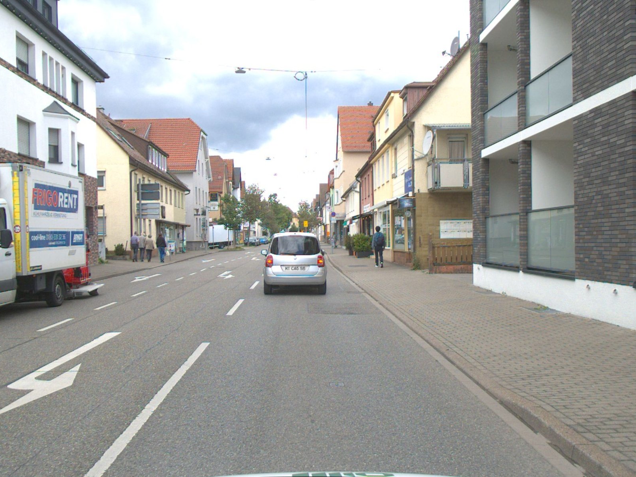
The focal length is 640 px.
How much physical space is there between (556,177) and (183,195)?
5102cm

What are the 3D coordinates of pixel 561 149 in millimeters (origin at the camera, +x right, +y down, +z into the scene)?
(5269, -1842, 13962)

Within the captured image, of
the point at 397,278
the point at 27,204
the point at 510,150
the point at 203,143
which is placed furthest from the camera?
the point at 203,143

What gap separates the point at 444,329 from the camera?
1064cm

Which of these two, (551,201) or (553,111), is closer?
(553,111)

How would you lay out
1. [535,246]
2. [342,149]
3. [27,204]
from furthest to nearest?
[342,149] > [535,246] > [27,204]

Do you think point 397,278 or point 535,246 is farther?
point 397,278

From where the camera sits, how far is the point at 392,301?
49.9 ft

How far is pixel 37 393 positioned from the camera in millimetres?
6493

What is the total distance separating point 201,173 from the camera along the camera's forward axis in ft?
237

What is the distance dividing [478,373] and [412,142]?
19.8 m

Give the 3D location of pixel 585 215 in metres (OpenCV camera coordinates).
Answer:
(4.55, -0.38, 10.98)

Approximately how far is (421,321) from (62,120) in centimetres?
2000

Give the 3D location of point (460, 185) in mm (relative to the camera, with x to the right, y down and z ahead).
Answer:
(5499, -1953, 24830)

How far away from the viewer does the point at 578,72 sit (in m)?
11.2

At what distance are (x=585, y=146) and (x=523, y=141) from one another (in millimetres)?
3006

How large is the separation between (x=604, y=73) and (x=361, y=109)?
64106 mm

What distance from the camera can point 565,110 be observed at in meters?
11.9

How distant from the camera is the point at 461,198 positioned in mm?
26070

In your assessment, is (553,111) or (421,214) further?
(421,214)

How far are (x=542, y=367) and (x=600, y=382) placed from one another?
91 centimetres

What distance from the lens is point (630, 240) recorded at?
955 centimetres

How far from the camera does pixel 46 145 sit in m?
25.7
